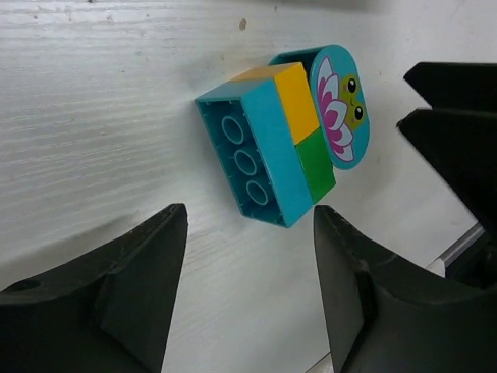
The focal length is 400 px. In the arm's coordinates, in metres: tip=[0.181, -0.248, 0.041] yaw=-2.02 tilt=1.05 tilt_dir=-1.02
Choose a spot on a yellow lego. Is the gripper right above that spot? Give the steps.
Yellow lego: at (290, 77)
Where the gripper would land: (196, 201)
Gap right in the image ≈ 0.028 m
Gap up in the image ≈ 0.053 m
Image right, in the arm's axes = (cos(yaw), sin(yaw)) = (cos(-2.02), sin(-2.02)) = (-0.434, -0.901)
Image up, in the arm's axes = (-sin(yaw), cos(yaw)) = (0.901, -0.434)
Move = gap right × image right + gap up × image up = 0.028 × (-0.434, -0.901) + 0.053 × (0.901, -0.434) = (0.036, -0.048) m
New position = tip + move = (0.181, -0.248) + (0.036, -0.048) = (0.217, -0.296) m
Length of the move = √(0.036² + (-0.048)²) = 0.060 m
Lined up (within 0.02 m)? 0.060 ≥ 0.02, so no
